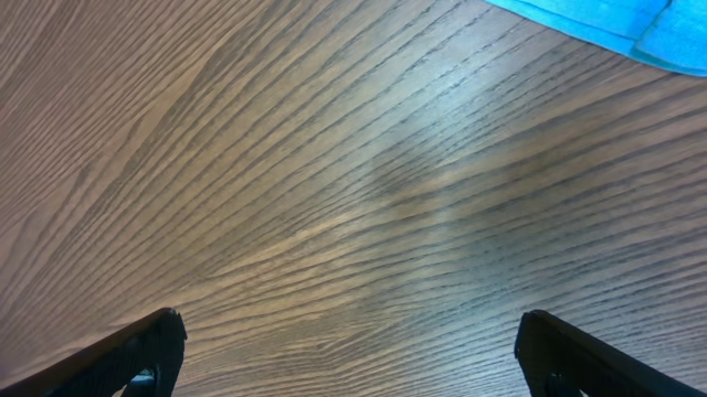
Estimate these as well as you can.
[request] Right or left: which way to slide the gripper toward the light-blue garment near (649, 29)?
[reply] right
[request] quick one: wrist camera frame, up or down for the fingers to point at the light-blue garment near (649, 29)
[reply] up
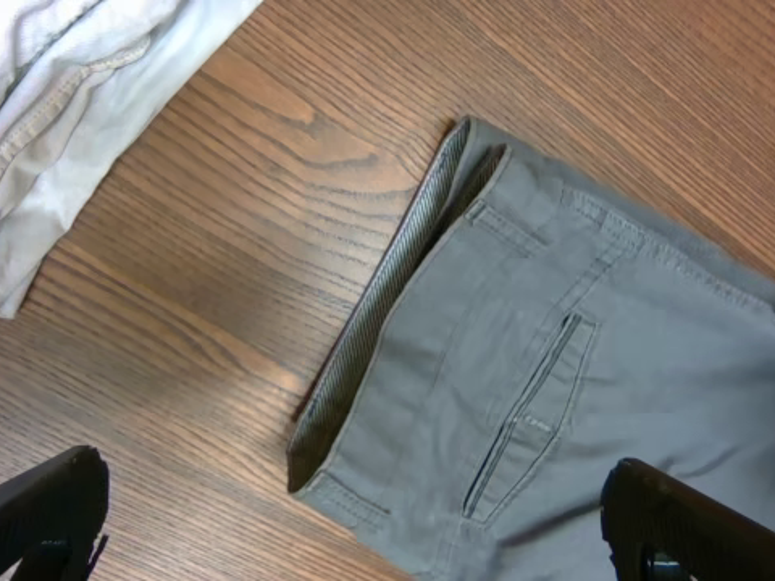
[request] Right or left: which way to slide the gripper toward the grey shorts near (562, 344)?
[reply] right
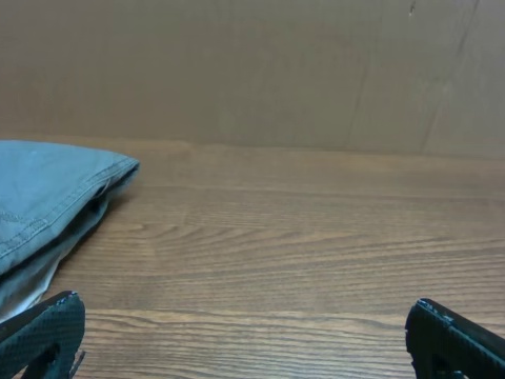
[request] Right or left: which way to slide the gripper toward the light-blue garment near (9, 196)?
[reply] left
